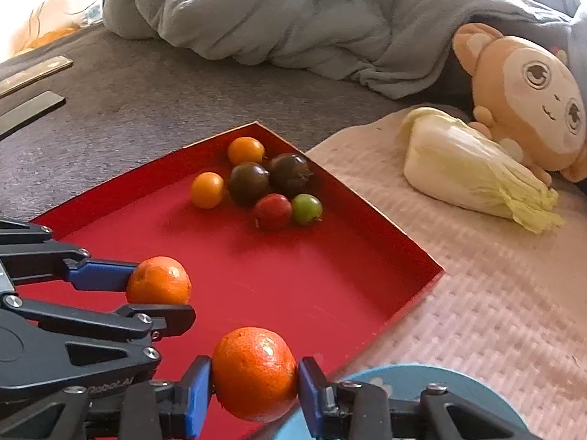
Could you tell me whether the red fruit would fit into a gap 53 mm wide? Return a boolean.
true
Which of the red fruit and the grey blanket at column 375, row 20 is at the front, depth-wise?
the red fruit
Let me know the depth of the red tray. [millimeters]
about 297 mm
